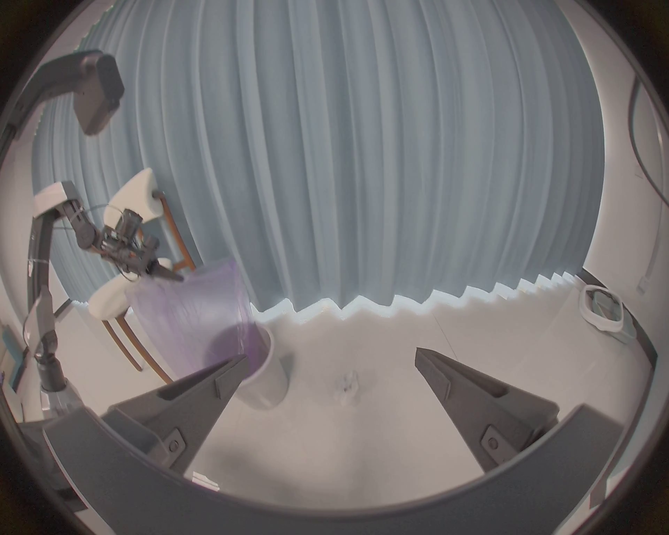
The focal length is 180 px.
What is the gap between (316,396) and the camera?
1.699ft

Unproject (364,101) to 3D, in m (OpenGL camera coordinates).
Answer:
(0.099, 0.538, -0.454)

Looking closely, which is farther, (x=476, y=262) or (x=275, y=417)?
(x=476, y=262)

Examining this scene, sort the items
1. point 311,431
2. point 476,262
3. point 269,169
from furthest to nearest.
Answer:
point 476,262
point 269,169
point 311,431

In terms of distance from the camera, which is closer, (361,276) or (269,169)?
(269,169)

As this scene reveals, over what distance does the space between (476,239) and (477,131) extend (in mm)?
461

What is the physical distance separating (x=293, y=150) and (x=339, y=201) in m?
0.248

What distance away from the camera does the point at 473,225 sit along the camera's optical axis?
0.666 metres

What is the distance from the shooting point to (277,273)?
0.870m

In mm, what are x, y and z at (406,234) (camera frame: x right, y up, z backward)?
(293, 133, -697)

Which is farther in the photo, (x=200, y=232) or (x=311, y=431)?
(x=200, y=232)

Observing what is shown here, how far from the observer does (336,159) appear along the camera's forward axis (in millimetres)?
552

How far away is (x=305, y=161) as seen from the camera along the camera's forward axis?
0.598 metres

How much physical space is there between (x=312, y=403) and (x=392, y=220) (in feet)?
2.288

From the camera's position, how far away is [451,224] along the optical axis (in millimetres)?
670

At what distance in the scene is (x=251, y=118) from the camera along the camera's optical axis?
0.472 metres

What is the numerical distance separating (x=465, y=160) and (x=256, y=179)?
80.5cm

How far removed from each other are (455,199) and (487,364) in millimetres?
660

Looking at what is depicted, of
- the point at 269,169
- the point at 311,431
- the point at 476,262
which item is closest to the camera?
the point at 311,431

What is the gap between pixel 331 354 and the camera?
660 millimetres

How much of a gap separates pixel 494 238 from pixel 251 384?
3.692 feet

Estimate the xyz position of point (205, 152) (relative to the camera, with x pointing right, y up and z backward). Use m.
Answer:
(-0.484, 0.434, -0.519)

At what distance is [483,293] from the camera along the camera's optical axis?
84.4cm
